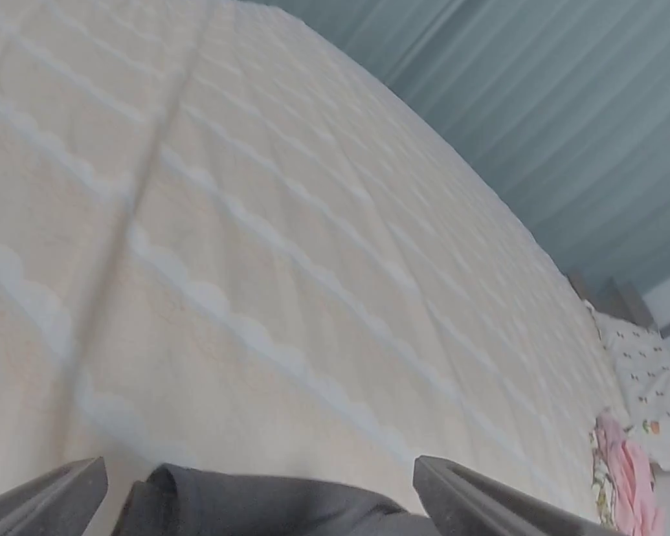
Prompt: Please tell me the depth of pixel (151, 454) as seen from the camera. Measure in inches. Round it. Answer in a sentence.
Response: I'd say 4 inches.

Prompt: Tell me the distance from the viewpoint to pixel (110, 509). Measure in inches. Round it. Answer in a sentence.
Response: Pixel (110, 509) sits about 3 inches away.

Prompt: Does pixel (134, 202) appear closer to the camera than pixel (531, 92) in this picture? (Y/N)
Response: Y.

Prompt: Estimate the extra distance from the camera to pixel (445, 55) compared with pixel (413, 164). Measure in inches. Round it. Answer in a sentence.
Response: It's 25 inches deeper.

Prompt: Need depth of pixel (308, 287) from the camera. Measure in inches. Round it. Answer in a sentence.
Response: Pixel (308, 287) sits about 9 inches away.

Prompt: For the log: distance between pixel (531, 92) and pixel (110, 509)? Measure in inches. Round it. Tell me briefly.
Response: Close to 65 inches.

